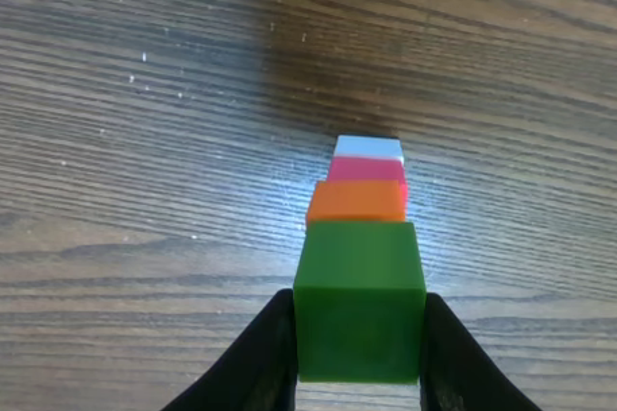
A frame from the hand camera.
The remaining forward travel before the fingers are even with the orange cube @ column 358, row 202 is 0.027 m.
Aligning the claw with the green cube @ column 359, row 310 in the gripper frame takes 0.000 m to the right and 0.011 m up.
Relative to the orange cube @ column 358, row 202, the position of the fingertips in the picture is lower.
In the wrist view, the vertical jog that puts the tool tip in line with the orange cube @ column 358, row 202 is 0.013 m up.
